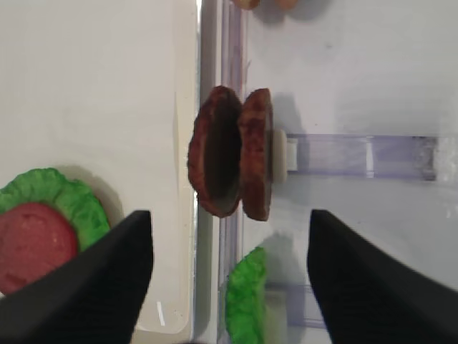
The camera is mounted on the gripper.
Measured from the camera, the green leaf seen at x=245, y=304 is 11.1 in away.
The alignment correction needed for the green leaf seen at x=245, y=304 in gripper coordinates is 0.5 in right and 5.6 in down.
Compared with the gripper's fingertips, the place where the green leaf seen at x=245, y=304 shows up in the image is lower.
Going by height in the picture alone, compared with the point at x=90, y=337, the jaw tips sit higher.
